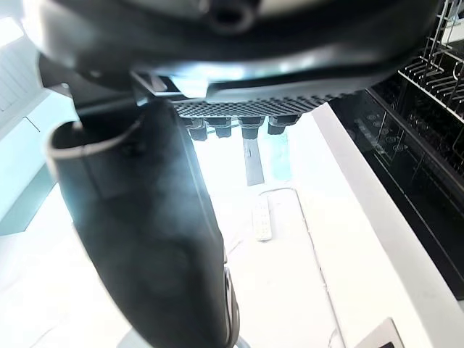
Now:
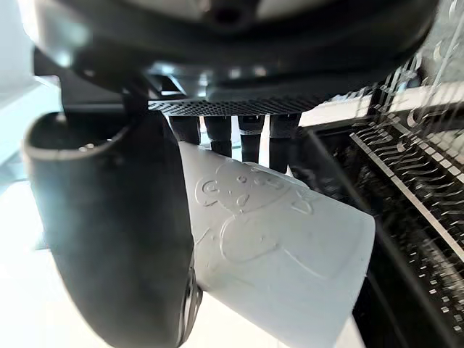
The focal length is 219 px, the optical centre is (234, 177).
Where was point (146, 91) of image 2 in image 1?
on the gripper
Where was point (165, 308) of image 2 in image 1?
on the gripper
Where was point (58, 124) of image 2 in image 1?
on the gripper
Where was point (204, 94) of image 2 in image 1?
on the gripper
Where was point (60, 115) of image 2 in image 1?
on the gripper
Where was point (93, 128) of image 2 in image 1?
on the gripper
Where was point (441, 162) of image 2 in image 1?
out of view
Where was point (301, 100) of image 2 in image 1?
on the gripper
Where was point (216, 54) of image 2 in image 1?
on the gripper
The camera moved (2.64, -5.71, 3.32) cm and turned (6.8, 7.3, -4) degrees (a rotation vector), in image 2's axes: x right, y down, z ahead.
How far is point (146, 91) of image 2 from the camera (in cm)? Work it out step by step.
Match in image 1: it moves with the camera, so can't triangulate
Estimated depth ≈ 5.5 cm
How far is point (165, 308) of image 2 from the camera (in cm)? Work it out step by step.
Match in image 1: it moves with the camera, so can't triangulate
Estimated depth ≈ 6.1 cm
